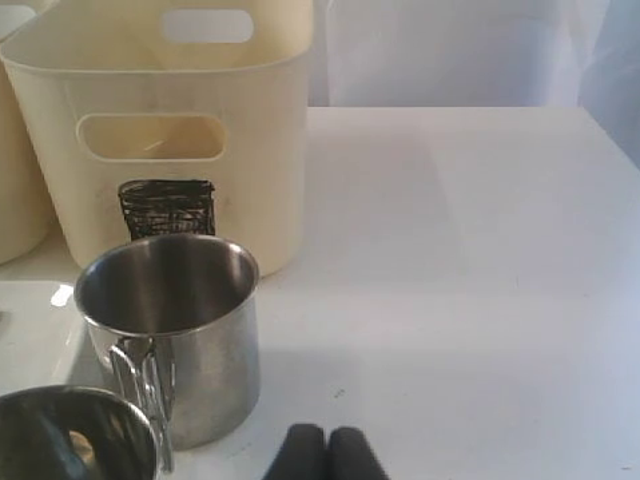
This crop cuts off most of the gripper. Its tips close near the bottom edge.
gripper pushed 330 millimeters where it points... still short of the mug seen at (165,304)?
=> nope
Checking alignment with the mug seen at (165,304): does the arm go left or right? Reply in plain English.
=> Relative to my fingers, the mug seen at (165,304) is on my left.
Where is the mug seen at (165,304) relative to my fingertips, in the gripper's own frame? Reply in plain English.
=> In the gripper's frame, the offset from the fingertips to the mug seen at (165,304) is 91 millimeters to the left, 69 millimeters down and 262 millimeters forward.
